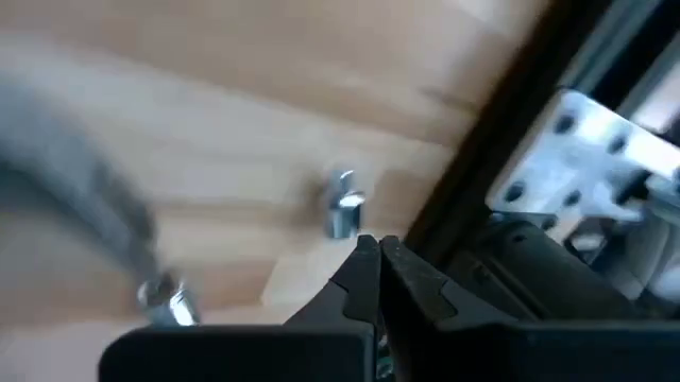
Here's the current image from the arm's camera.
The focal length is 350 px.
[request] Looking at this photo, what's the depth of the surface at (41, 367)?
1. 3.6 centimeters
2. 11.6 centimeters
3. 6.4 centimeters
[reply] 2
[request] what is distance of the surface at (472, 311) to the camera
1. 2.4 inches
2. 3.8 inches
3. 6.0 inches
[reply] 1
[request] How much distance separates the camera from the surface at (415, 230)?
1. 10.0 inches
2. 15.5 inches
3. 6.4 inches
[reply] 3
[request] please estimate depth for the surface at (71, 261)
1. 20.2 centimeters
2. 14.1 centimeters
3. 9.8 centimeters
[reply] 3
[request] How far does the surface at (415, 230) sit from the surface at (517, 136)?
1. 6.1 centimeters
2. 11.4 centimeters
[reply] 1
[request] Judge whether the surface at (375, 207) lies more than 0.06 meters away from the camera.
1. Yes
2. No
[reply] 1
